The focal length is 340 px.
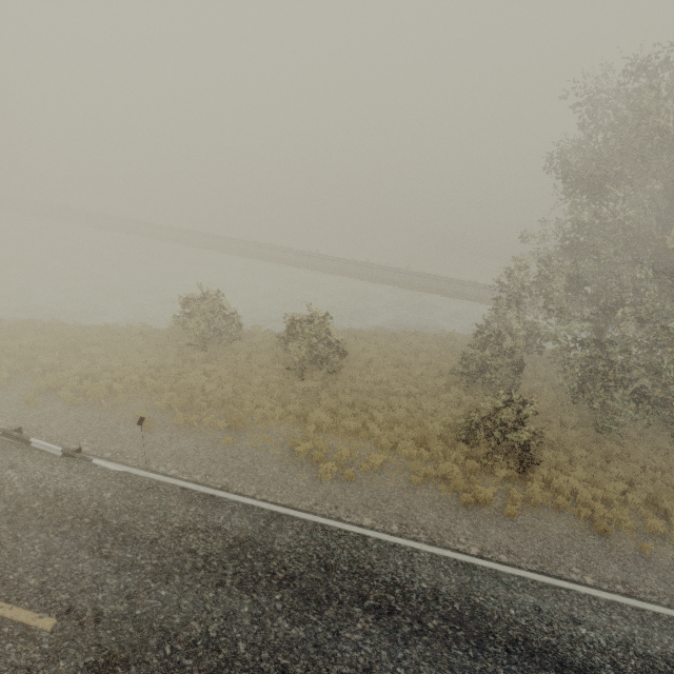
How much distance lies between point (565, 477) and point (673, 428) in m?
9.58

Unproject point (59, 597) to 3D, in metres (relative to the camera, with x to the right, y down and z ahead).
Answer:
(-5.55, 5.21, 6.74)

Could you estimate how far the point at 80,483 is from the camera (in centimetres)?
913

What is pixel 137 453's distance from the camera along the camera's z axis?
416 inches

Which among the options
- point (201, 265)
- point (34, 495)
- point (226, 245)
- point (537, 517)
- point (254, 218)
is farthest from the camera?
point (254, 218)

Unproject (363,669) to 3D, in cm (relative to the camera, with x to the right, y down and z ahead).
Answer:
(51, 631, 640)

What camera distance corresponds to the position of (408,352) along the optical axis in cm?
1989

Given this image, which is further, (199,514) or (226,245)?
(226,245)

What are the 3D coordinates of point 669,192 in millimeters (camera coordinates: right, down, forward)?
(13803, -6016, 14000)

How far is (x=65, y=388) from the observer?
12555 millimetres

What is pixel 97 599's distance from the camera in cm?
680

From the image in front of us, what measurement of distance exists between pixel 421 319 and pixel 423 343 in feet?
19.8

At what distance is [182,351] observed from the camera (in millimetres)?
16297

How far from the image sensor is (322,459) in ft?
37.0

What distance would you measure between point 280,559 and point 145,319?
1679cm

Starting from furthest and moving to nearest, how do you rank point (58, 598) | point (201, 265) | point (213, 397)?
point (201, 265) → point (213, 397) → point (58, 598)

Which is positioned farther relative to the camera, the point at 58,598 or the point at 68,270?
the point at 68,270

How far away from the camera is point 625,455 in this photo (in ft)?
45.2

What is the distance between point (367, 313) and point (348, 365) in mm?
9601

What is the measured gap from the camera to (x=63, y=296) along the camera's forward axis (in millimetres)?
21625

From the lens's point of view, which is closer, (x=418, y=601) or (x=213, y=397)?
(x=418, y=601)
